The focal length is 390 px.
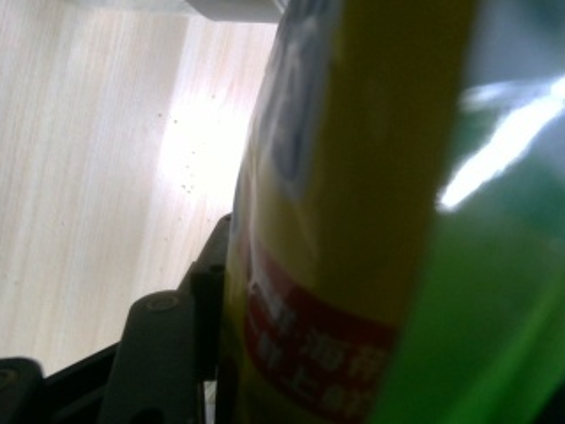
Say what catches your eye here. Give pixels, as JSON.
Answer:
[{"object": "pouch", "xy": [384, 219]}]

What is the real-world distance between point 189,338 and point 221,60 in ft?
0.871

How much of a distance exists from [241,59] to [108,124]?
15.0 cm

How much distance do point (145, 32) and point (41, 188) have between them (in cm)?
10.2

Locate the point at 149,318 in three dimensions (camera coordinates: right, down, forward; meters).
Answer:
(-0.024, 0.019, 0.071)

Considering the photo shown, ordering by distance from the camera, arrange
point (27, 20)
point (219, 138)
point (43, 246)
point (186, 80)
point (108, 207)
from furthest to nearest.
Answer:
point (219, 138) > point (186, 80) > point (108, 207) > point (43, 246) > point (27, 20)

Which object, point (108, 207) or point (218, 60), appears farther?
point (218, 60)

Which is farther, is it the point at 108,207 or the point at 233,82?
the point at 233,82

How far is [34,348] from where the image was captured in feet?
0.639

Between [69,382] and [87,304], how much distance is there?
17.4 cm

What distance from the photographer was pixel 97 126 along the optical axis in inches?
7.84

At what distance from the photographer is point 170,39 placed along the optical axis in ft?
0.768

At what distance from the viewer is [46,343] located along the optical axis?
0.201 meters

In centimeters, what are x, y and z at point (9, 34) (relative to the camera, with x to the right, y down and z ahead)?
(-10.5, -6.8, 15.0)

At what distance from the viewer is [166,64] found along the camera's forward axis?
237 millimetres

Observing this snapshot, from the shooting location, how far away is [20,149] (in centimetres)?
16.5

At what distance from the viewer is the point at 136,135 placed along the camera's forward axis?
8.90 inches

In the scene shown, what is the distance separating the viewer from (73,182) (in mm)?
194
